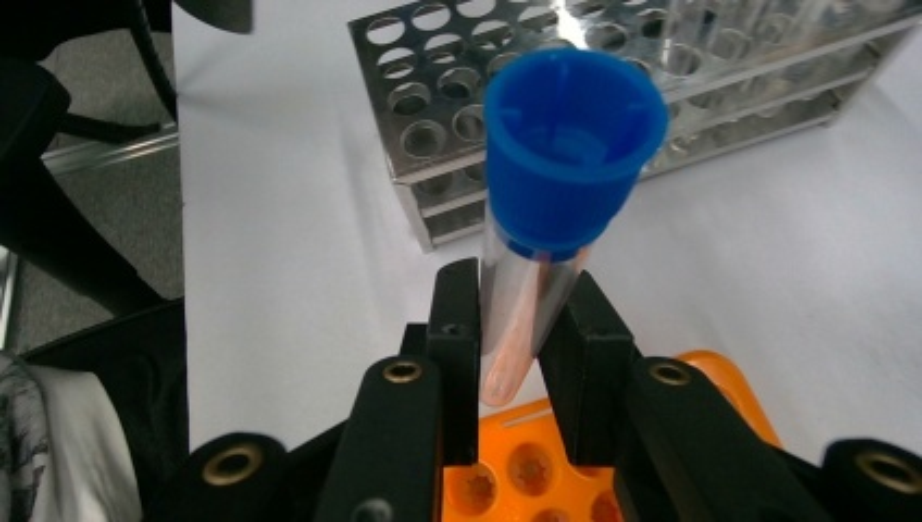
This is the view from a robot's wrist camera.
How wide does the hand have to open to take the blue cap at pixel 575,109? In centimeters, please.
1.5 centimetres
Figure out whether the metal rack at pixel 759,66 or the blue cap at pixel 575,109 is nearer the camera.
the blue cap
